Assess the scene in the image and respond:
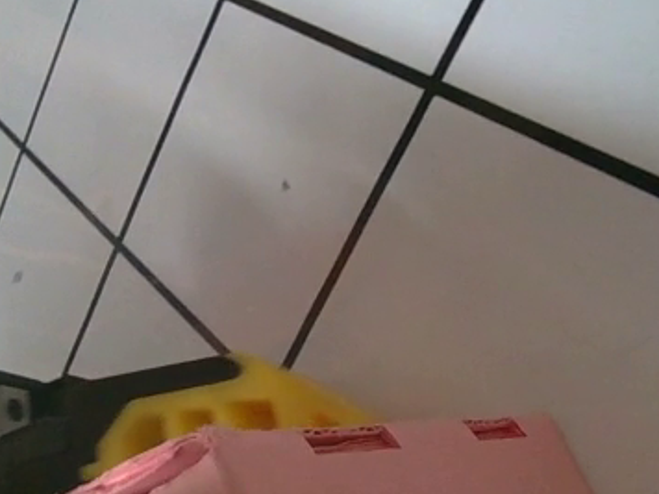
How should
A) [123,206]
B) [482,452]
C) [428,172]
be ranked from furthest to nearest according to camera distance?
[123,206] > [428,172] > [482,452]

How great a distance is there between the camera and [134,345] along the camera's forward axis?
264 mm

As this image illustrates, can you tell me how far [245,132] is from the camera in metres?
0.242

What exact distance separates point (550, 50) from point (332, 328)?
9.0 cm

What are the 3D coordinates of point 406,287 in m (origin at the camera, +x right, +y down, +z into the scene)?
(0.020, 0.011, 0.193)

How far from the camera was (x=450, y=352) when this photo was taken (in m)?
0.182

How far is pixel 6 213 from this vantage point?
343 mm

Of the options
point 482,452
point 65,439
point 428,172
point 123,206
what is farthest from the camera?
point 123,206

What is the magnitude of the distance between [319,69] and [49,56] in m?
0.172

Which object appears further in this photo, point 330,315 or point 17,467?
point 330,315

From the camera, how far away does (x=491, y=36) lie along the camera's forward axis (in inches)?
7.44

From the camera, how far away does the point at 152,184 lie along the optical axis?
0.886 ft

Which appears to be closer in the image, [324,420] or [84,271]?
[324,420]

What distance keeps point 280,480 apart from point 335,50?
0.508 feet

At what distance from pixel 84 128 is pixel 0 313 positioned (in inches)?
3.95

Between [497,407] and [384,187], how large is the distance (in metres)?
0.066

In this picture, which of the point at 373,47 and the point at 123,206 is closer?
the point at 373,47

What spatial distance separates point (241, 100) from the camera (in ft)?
0.803

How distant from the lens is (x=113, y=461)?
148 millimetres

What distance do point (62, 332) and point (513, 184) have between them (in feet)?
0.660

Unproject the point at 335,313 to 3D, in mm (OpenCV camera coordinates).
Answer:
(2, 19, 206)

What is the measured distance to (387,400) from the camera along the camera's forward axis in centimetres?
19.1

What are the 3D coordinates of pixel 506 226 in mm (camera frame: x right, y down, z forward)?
(41, -5, 178)
